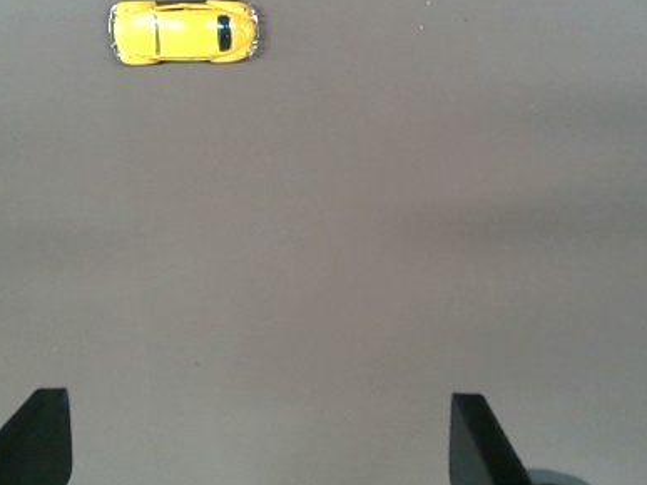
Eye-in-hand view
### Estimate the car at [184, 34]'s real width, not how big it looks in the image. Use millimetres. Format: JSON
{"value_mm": 44}

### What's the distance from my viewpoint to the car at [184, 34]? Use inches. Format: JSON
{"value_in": 18.4}

